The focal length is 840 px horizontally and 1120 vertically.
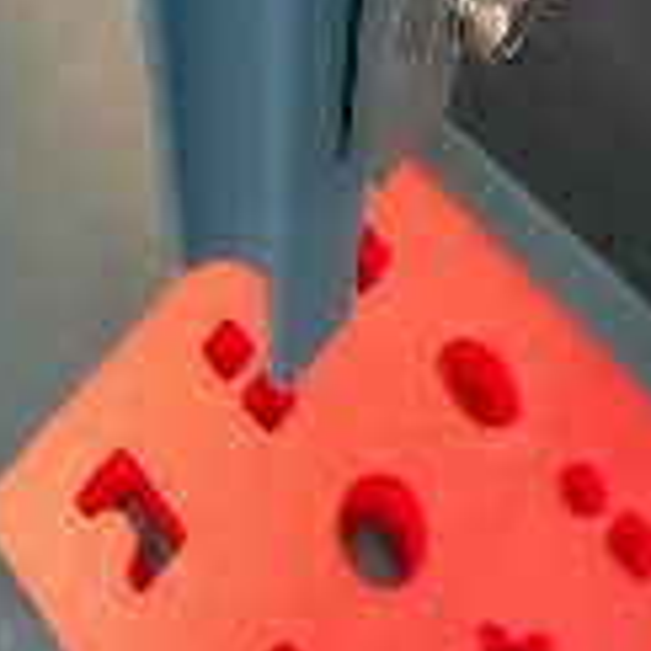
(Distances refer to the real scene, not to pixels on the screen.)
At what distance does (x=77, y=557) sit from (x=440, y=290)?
181 mm

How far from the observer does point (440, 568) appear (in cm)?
34.9

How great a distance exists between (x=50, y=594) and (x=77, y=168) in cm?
19.2

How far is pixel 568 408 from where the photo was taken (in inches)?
14.94

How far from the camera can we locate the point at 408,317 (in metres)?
0.385

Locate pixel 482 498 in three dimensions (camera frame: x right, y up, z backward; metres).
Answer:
(0.065, -0.053, -0.361)

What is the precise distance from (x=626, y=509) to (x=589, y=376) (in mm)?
45

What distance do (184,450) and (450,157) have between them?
214 mm

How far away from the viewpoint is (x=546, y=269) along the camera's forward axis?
460mm

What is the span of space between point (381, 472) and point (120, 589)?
0.367ft

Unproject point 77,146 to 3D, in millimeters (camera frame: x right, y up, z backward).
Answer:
(-140, 75, -454)

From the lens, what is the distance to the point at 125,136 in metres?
0.460

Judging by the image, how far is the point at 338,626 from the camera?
1.105 feet

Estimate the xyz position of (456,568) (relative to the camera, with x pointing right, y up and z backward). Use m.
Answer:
(0.052, -0.072, -0.350)

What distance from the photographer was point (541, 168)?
0.466 m

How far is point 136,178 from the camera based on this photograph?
452 mm

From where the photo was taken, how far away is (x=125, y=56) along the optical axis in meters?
0.479

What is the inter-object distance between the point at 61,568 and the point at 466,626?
6.30 inches
